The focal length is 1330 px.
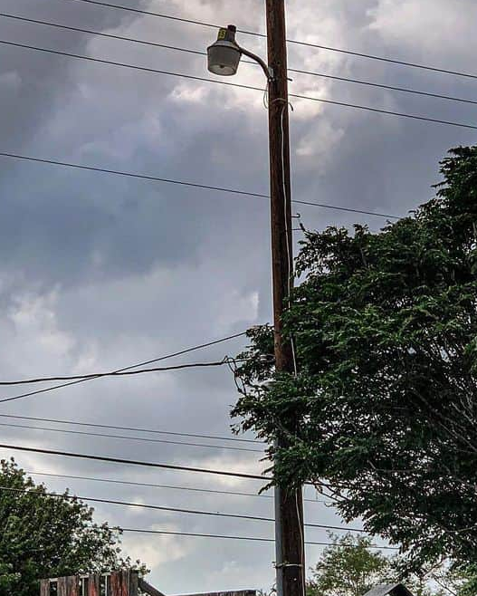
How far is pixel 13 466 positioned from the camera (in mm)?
53366

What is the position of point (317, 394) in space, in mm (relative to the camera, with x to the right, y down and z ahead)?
(963, 1178, 16198)

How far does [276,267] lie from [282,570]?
149 inches

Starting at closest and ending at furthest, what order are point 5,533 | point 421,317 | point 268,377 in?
point 421,317, point 268,377, point 5,533

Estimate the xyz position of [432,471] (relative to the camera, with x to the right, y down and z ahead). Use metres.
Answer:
(2.55, 2.28, 17.27)

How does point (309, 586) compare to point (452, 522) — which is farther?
point (309, 586)

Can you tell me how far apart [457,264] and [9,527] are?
3570cm

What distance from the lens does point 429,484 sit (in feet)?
57.3

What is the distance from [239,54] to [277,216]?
200 cm

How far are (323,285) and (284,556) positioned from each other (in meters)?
4.15

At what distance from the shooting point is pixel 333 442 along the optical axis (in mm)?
16816

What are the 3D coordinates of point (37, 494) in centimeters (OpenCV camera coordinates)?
(-781, 761, 5153)

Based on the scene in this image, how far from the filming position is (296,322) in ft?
56.3

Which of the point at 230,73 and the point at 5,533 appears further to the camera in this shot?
the point at 5,533

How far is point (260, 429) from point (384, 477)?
5.78ft

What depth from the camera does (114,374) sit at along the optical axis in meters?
24.8

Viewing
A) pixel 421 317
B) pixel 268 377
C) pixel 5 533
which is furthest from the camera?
pixel 5 533

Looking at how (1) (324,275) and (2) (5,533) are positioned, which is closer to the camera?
(1) (324,275)

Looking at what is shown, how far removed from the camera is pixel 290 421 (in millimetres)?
16884

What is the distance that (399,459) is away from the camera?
17307mm

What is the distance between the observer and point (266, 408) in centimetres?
1698

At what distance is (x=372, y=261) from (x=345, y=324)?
5.65 ft

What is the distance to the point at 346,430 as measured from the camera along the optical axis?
55.6 feet
